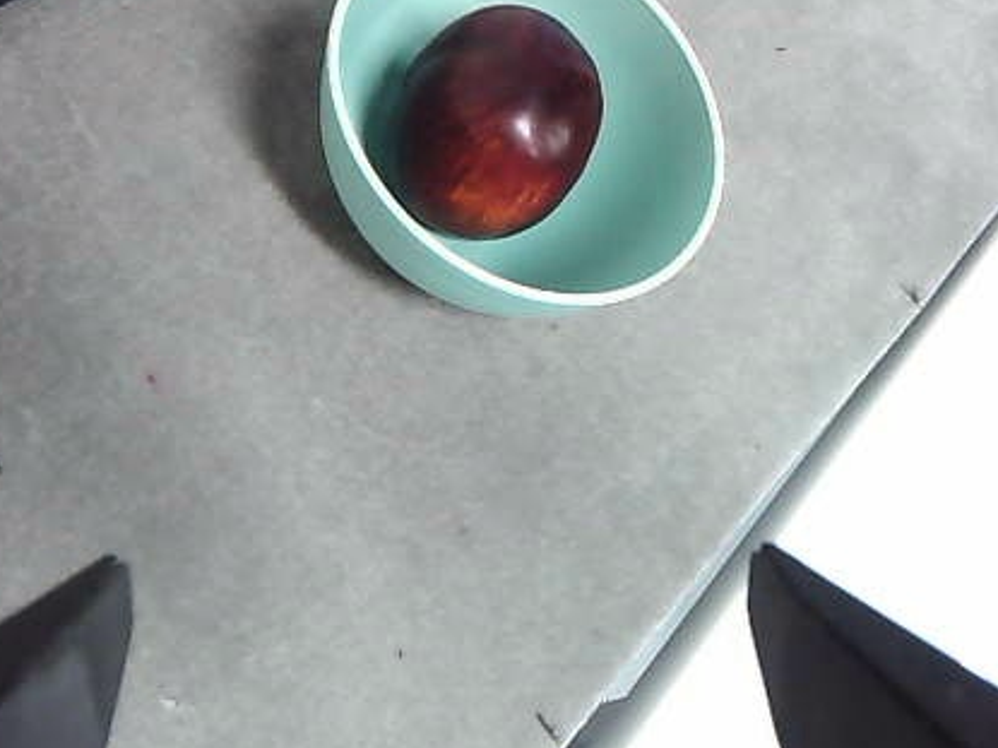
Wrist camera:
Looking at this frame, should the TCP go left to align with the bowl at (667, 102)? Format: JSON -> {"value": false}
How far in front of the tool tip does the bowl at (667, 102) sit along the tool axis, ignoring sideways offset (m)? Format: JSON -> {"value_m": 0.233}
